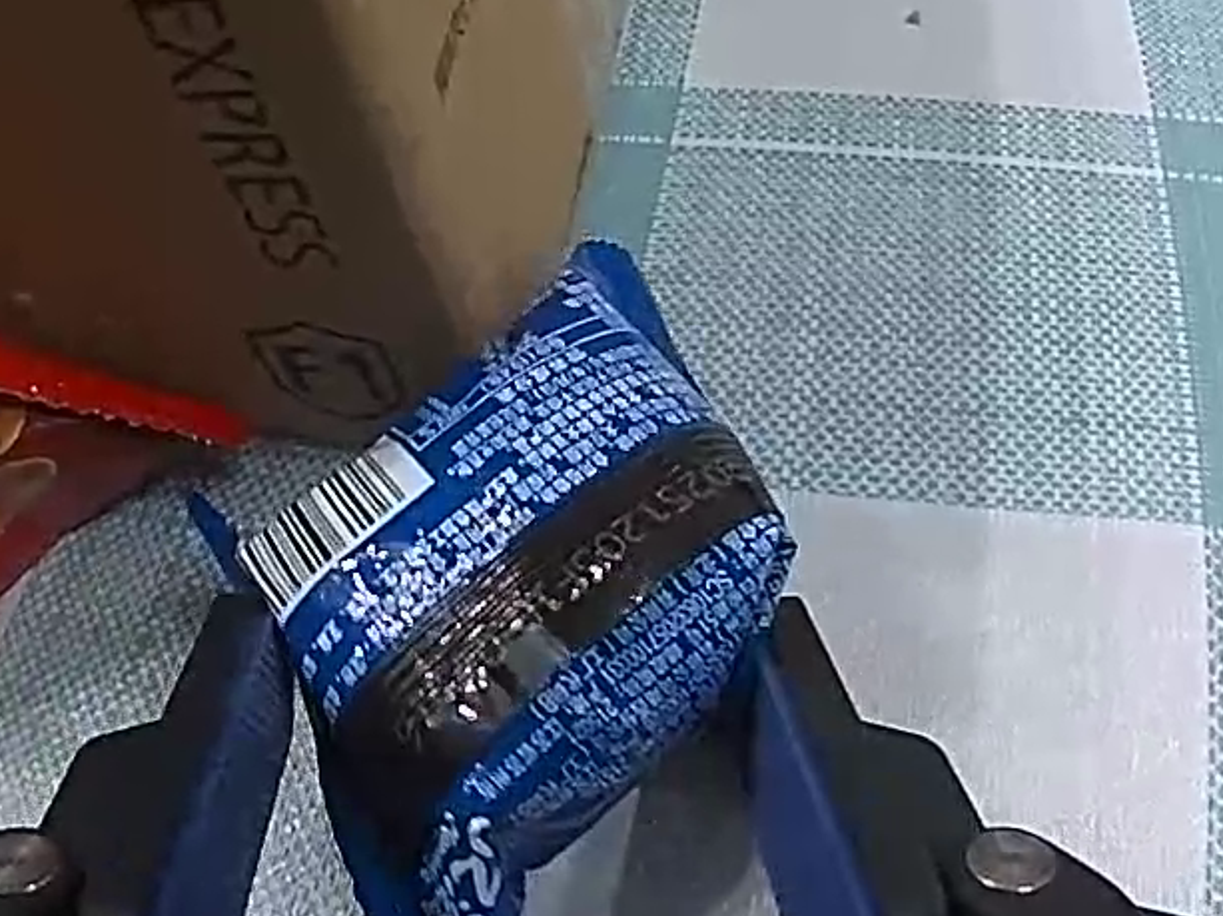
Q1. To blur out the part of the cardboard box @ (188, 36) for privacy, which half of the image should I blur, right or left?
A. right
B. left
A1. B. left

Q2. Dragging the cardboard box @ (188, 36) to the left in the image: toward the centre or away from the centre?
A. toward the centre
B. away from the centre
A2. B. away from the centre

